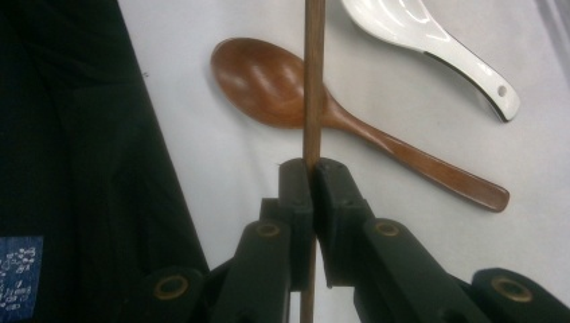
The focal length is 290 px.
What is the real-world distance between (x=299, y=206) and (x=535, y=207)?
0.592 ft

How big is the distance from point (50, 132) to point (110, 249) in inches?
3.42

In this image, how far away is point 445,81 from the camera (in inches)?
6.93

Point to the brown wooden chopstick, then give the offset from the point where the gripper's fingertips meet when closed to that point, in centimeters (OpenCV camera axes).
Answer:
[312, 81], offset (-0.1, -3.0, -2.8)

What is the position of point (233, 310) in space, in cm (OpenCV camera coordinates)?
(-0.8, 2.4, 4.8)

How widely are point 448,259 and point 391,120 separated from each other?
0.088 meters

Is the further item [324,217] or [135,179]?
[135,179]

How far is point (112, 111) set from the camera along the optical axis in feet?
0.672

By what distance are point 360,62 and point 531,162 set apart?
0.121 metres

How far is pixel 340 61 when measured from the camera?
0.566 ft

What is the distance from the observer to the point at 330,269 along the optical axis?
0.078 m

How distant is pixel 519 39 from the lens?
0.180m

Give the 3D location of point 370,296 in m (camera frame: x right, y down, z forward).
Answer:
(0.019, 0.030, 0.064)

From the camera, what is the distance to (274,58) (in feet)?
0.497

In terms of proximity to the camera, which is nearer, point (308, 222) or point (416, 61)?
point (308, 222)

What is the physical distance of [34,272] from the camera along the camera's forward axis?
17.1 cm

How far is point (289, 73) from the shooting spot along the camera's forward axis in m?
0.152

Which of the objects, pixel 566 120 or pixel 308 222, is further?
pixel 566 120
